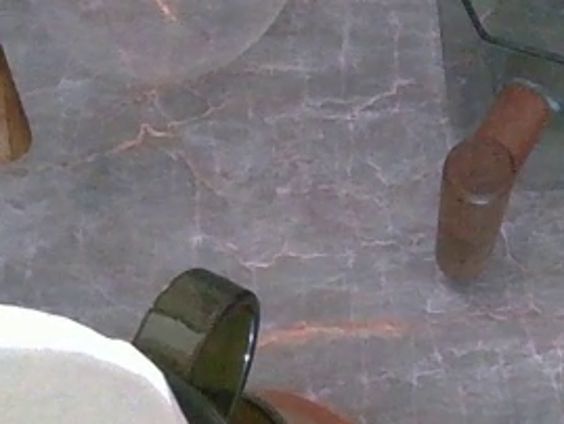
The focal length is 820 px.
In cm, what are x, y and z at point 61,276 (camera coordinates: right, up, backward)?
(-9.0, -2.7, -34.5)

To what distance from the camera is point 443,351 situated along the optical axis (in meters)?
0.29

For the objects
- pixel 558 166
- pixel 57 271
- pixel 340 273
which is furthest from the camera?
pixel 57 271

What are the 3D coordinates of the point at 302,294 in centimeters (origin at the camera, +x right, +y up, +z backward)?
(0.8, -3.2, -31.5)

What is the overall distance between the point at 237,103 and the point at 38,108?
9.0cm

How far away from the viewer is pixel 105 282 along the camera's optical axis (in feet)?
1.11

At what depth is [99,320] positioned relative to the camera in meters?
0.34

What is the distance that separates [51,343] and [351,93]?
0.22 metres

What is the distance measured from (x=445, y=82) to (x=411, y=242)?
0.07 meters

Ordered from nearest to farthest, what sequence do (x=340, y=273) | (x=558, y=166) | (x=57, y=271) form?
(x=558, y=166) < (x=340, y=273) < (x=57, y=271)

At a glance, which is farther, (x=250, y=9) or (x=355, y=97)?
(x=250, y=9)

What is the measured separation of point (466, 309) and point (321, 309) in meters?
0.06

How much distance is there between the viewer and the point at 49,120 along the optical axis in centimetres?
36.8

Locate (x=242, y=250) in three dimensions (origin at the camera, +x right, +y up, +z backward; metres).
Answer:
(-0.015, -0.016, -0.327)

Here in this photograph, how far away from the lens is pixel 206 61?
0.35 metres

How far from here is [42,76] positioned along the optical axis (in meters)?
0.38

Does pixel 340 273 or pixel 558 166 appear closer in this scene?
pixel 558 166

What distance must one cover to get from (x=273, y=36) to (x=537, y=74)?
0.484ft

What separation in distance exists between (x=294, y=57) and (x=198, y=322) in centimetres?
20.2

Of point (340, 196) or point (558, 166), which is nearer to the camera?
point (558, 166)

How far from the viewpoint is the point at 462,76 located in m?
0.27

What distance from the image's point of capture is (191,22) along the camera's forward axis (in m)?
0.36

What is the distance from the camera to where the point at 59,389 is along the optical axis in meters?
0.15
